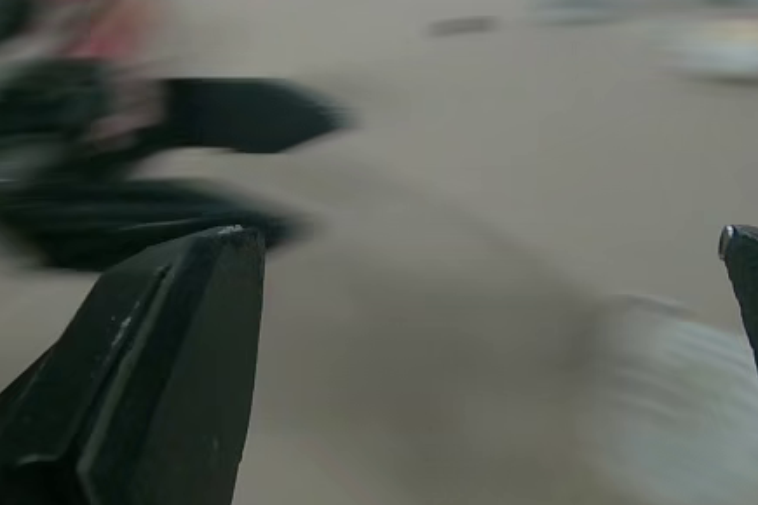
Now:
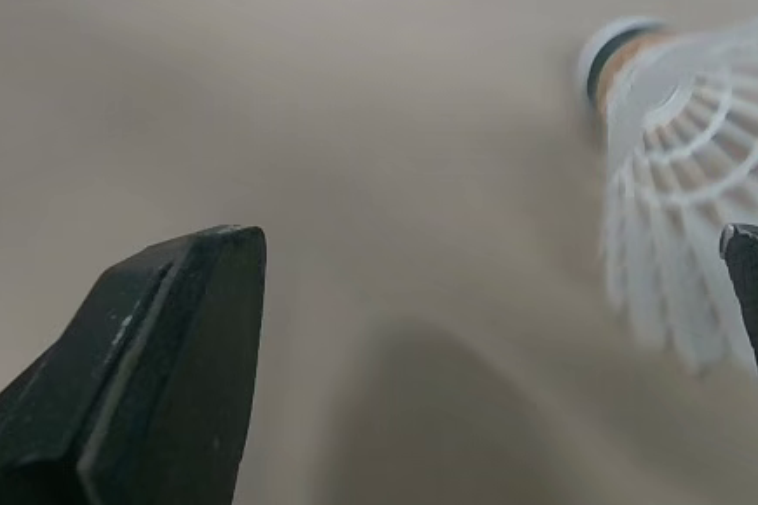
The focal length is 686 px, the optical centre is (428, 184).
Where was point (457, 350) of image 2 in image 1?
[537, 493]
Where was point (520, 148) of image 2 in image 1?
[579, 364]
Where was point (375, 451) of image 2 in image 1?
out of view
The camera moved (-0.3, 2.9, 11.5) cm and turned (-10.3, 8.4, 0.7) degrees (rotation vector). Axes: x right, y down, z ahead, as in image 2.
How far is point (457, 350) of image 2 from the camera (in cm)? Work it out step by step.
In image 1: (537, 493)
Lens distortion: small
With the camera's turn undone = (537, 493) rotated by (10.3, -8.4, -0.7) degrees = (435, 351)
Shift in x = 435 − 457 = -22 px
Pixels from centre = 435 − 428 = 7 px
Depth = (focal length × move right − pixels from centre × move ahead) / shift = (686 × (-0.3) − 7 × 11.5) / (-22) = (-205.8 − 80.5) / (-22) = -286.3 / (-22) = 13.0 cm
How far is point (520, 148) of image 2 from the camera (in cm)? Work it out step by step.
In image 1: (579, 364)
Lens distortion: small
With the camera's turn undone = (579, 364) rotated by (10.3, -8.4, -0.7) degrees = (474, 233)
Shift in y = 233 − 148 = 85 px
Pixels from centre = 233 − 184 = 49 px
Depth = (focal length × move down − pixels from centre × move ahead) / shift = (686 × 2.9 − 49 × 11.5) / 85 = (1989.4 − 563.5) / 85 = 1425.9 / 85 = 16.8 cm
